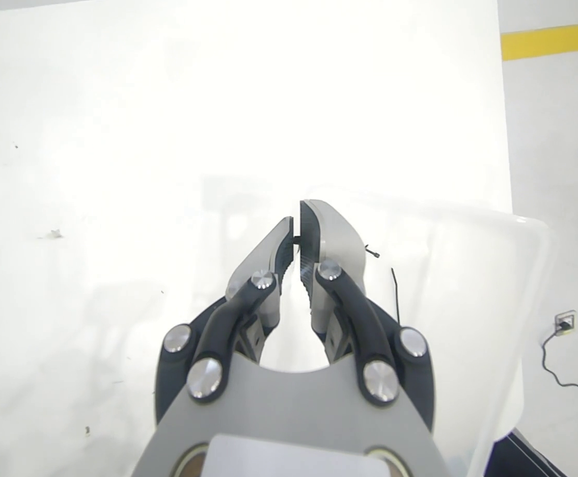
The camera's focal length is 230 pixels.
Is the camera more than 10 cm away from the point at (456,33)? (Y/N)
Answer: Y.
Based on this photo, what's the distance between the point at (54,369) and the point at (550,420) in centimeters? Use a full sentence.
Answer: Measured in 3D, the distance from the point at (54,369) to the point at (550,420) is 227.9 cm.
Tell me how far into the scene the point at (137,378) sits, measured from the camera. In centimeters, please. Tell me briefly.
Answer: The point at (137,378) sits 26.2 cm from the camera.
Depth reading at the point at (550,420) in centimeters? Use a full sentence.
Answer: The point at (550,420) lies at roughly 139.8 cm from the camera.
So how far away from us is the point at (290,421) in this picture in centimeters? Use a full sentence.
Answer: In camera coordinates, the point at (290,421) has a depth of 6.7 cm.
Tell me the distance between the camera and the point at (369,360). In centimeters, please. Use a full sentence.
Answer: The range from the camera to the point at (369,360) is 6.7 cm.
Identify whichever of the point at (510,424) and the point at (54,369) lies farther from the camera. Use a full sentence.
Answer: As for the point at (510,424) and the point at (54,369), the farther away is the point at (510,424).
